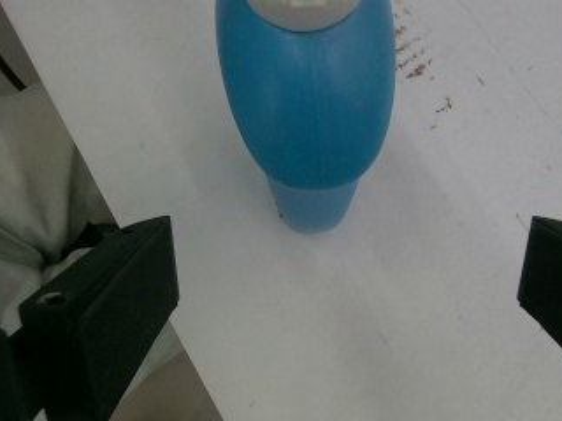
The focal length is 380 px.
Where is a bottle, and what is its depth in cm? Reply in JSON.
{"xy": [306, 48], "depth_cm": 10.0}
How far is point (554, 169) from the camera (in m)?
0.266
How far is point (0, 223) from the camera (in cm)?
39.5
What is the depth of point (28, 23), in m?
0.284
